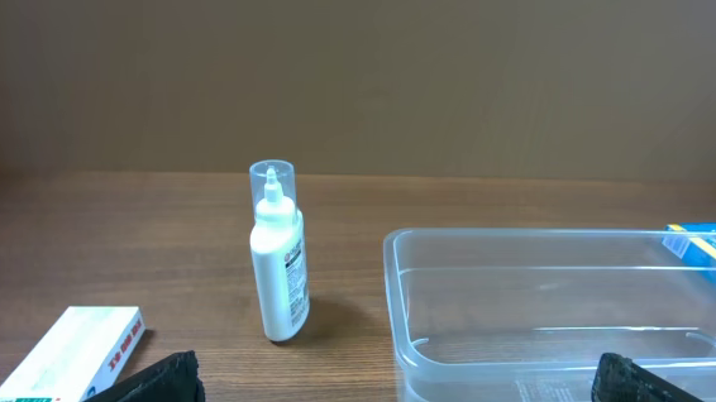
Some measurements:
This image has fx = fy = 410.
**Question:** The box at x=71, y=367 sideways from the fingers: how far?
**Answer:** left by 8.5 inches

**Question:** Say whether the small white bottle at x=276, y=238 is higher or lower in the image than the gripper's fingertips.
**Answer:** higher

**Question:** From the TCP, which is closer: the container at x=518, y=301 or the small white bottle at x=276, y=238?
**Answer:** the small white bottle

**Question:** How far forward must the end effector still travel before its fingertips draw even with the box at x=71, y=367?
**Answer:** 5.1 inches

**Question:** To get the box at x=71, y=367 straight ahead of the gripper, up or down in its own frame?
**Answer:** down

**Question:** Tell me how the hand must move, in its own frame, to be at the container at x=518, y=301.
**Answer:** right by 3.8 inches, then down by 5.1 inches, then forward by 8.1 inches

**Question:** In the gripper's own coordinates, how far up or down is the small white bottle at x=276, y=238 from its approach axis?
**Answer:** down by 2.3 inches

